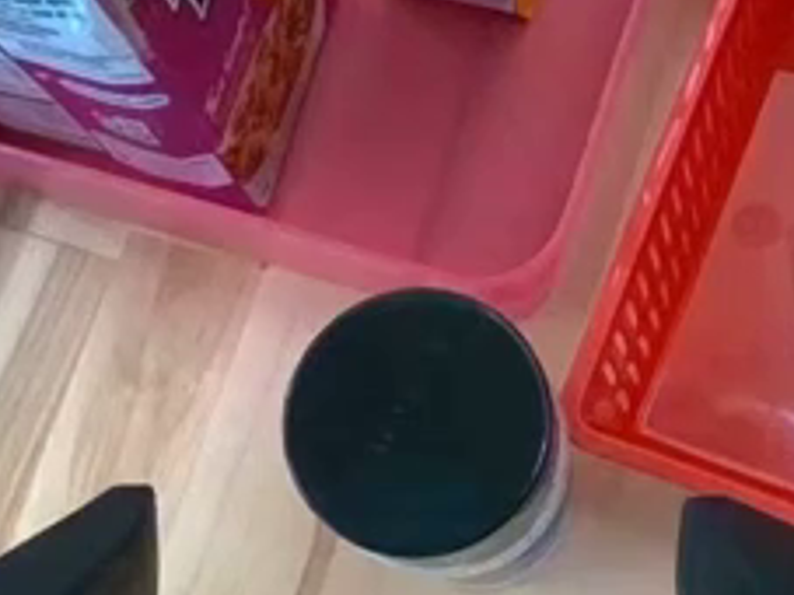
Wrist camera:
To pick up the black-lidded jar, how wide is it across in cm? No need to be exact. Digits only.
5
